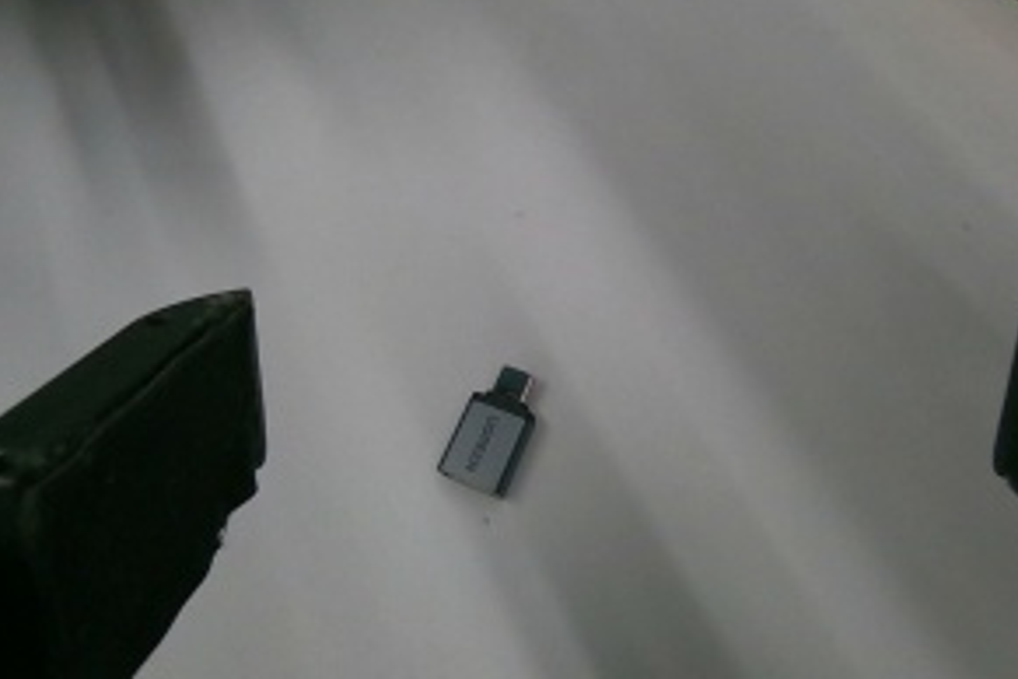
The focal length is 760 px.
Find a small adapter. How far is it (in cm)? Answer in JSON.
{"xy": [495, 432], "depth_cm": 15.9}
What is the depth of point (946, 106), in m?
0.196
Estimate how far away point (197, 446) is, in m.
0.074
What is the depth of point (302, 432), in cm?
17.1
